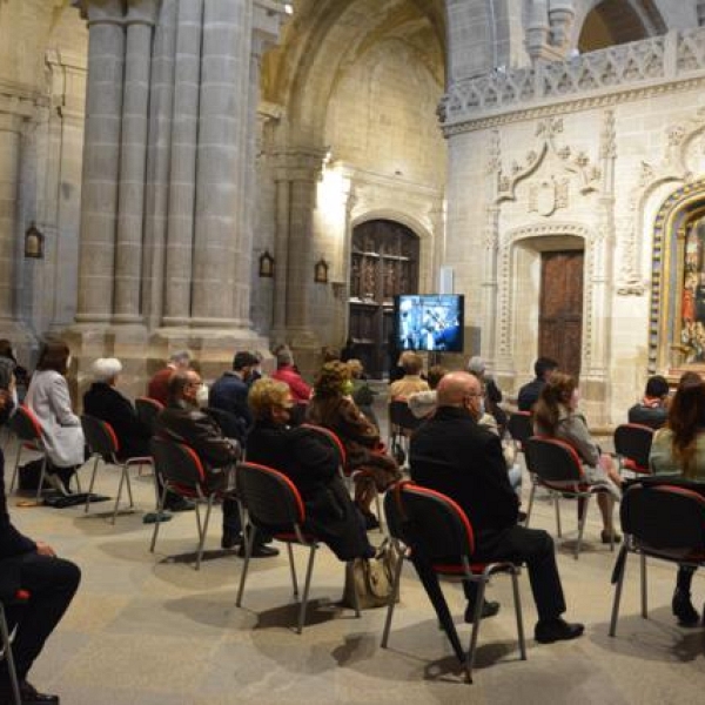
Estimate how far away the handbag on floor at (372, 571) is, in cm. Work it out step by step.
Endpoints: (383, 542), (383, 607)
Physical size ≈ 34.1 cm
Apparent size = 607 − 542 = 65 px
Focal length ≈ 890 px
Distance from the camera = focal length × physical size ÷ apparent size = 890 × 34.1 ÷ 65 = 466.9 cm
